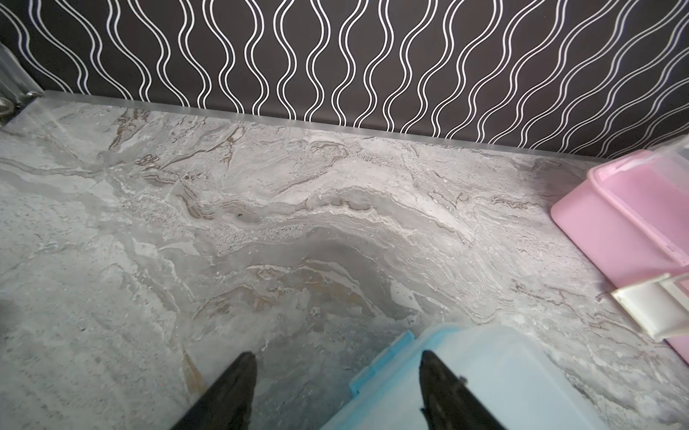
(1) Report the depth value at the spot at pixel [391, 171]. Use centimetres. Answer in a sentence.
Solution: The spot at pixel [391, 171] sits 31.4 cm from the camera.
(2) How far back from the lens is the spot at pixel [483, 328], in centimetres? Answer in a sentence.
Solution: The camera is separated from the spot at pixel [483, 328] by 21.6 cm.
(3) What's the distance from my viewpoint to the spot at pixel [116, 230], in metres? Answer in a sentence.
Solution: The range from the camera to the spot at pixel [116, 230] is 0.224 m.
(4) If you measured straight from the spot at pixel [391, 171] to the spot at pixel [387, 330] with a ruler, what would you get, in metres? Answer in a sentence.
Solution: The estimated distance from the spot at pixel [387, 330] to the spot at pixel [391, 171] is 0.177 m.
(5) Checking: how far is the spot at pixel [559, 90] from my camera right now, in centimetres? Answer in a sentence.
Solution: Measured from the camera, the spot at pixel [559, 90] is 35.3 cm away.
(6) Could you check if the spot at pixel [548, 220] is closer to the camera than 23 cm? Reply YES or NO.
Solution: NO
